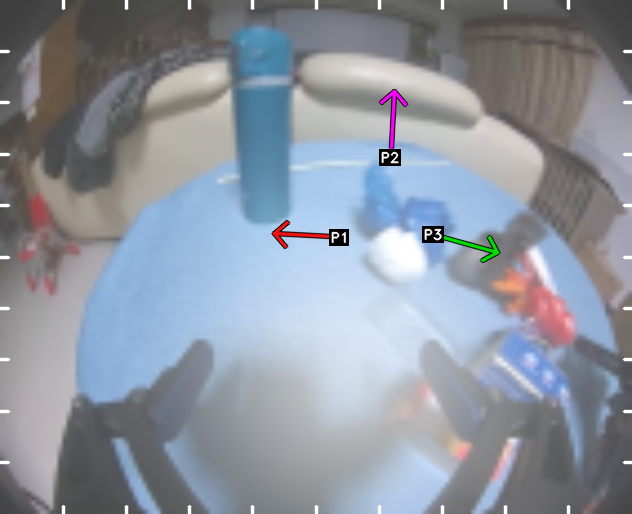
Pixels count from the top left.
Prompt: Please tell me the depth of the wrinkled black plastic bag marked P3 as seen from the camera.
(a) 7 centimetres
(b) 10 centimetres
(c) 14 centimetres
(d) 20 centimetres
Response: (d) 20 centimetres

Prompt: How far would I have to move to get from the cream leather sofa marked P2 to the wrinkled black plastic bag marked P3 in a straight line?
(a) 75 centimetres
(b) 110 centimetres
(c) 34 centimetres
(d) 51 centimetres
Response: (d) 51 centimetres

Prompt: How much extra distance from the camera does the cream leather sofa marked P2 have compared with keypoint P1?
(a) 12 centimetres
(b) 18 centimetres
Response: (b) 18 centimetres

